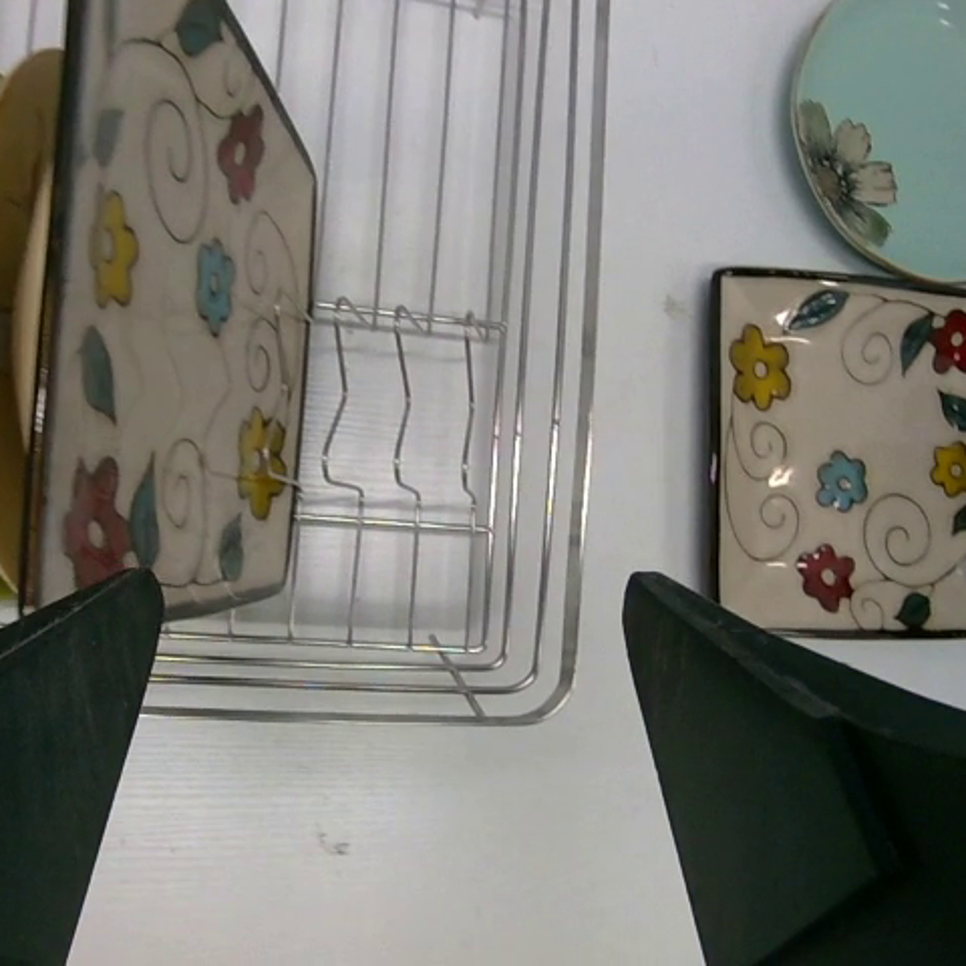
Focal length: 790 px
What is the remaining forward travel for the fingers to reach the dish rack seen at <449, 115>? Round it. ~37 centimeters
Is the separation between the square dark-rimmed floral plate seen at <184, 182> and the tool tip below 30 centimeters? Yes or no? yes
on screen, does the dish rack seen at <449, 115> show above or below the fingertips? above
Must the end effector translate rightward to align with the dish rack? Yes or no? yes
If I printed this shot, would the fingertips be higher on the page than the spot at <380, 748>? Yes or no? yes
